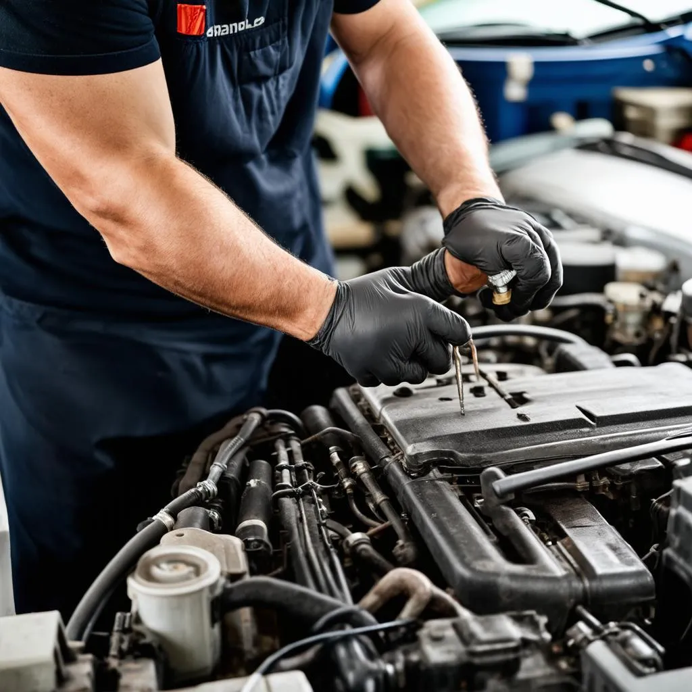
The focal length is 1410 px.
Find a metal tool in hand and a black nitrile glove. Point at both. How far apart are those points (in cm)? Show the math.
Metal tool in hand: at (459, 371), depth ≈ 151.3 cm
Black nitrile glove: at (393, 324), depth ≈ 145.8 cm
Gap in the image plane ≈ 8.8 cm
Depth gap = 151.3 − 145.8 = 5.5 cm
Straight-line distance = √(gap in the image plane² + depth gap²) = √(8.8² + 5.5²) = 10.4 cm
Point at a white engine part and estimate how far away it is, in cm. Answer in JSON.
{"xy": [180, 606], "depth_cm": 117.8}
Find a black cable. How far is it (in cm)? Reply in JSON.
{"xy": [155, 532], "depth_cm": 137.2}
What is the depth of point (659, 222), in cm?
200.7
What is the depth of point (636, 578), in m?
1.252
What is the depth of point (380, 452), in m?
1.464
